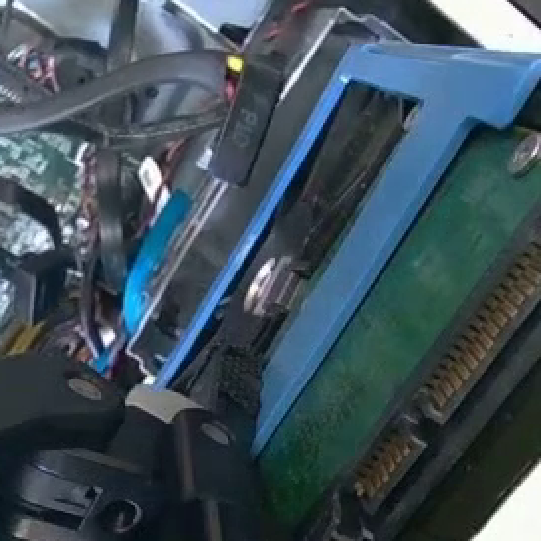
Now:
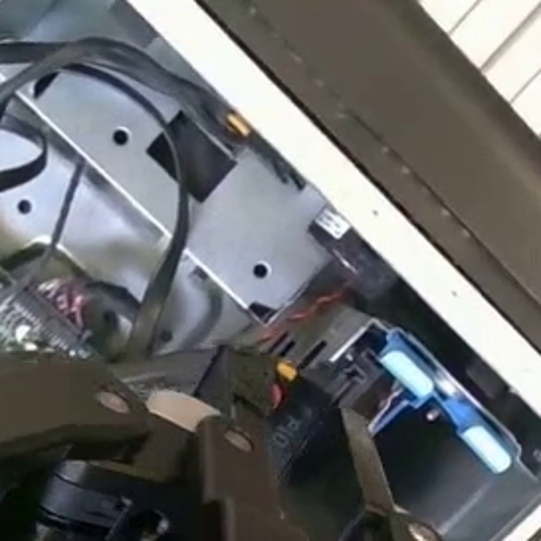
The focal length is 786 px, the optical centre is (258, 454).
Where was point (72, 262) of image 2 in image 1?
[34, 21]
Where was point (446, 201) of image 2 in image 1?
out of view
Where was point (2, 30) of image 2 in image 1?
out of view
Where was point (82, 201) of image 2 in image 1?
out of view
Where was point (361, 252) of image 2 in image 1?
out of view
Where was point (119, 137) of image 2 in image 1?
out of view
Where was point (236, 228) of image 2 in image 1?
out of view
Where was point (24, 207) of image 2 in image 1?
out of view
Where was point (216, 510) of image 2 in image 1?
on the gripper
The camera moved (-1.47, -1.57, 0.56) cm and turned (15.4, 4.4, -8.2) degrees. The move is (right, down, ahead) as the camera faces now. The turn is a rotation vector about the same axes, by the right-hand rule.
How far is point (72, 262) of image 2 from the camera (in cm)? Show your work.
In image 1: (34, 21)
Lens distortion: too large to triangulate
Depth by eye: about 34.0 cm
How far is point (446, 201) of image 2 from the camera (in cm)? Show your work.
In image 1: out of view, so can't triangulate
Depth by eye: about 18.7 cm
